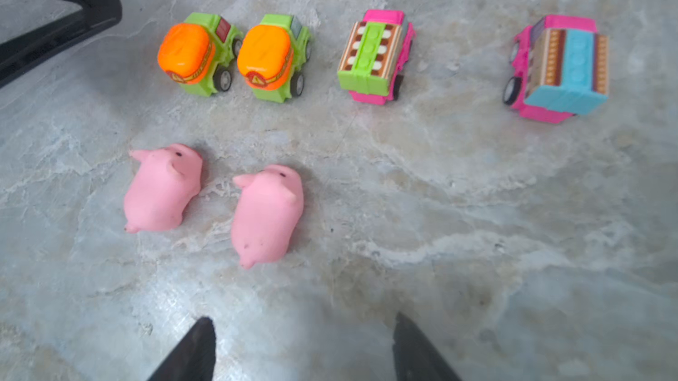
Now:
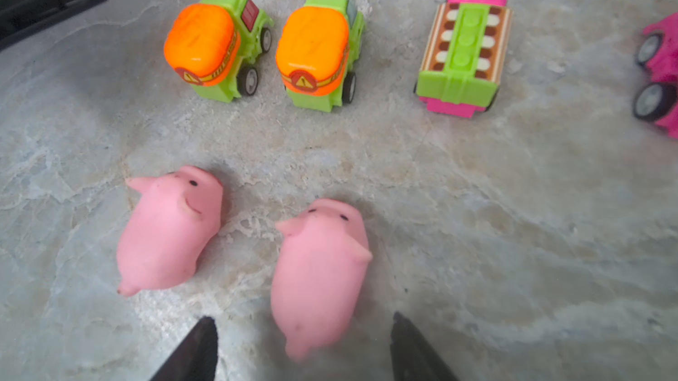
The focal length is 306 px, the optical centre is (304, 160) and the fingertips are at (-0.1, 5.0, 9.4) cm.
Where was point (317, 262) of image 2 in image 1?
[261, 204]
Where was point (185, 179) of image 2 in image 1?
[173, 151]
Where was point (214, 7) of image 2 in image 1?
[194, 26]
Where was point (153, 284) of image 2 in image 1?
[149, 226]
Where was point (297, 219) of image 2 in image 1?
[249, 175]
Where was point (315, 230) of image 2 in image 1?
[260, 182]
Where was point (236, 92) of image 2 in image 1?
[214, 88]
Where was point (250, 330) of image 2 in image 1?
[220, 261]
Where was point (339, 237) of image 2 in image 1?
[276, 186]
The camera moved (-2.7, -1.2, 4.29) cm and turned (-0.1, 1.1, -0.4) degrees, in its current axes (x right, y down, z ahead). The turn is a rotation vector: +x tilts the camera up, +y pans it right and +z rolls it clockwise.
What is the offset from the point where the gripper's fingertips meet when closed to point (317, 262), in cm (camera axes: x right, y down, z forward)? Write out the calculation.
In image 1: (261, 204)
Lens distortion: small
Corrected for the turn = (261, 204) rotated by (0.1, -1.1, 0.4) degrees = (255, 203)
Shift in x = 255 − 317 = -62 px
Pixels from centre = 255 − 304 = -49 px
Depth = (focal length × move right − pixels from centre × move ahead) ÷ shift = (306 × (-2.7) − (-49) × 4.29) ÷ (-62) = (-826.2 − (-210.21)) ÷ (-62) = -615.99 ÷ (-62) = 9.9 cm
Right of the camera ≈ 0.5 cm
Down from the camera ≈ 3.1 cm
Offset = (right, down, depth) − fingertips = (0.5, 3.1, 9.9) − (-0.1, 5.0, 9.4) = (0.6, -1.9, 0.5) cm
If I closed now, would that point be between the fingertips? maybe
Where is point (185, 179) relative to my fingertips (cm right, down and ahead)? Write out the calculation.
In image 1: (173, 151)
Lens distortion: small, but non-square pixels can throw off triangulation
Depth by eye ≈ 11.8 cm
Right of the camera = (x − centre x) × depth ÷ focal length = (185 − 304) × 11.8 ÷ 306 = -4.6 cm
Down from the camera = (y − centre y) × depth ÷ focal length = (179 − 160) × 11.8 ÷ 306 = 0.7 cm
Offset = (right, down, depth) − fingertips = (-4.6, 0.7, 11.8) − (-0.1, 5.0, 9.4) = (-4.5, -4.3, 2.4) cm
If I closed now, would that point be between the fingertips? no
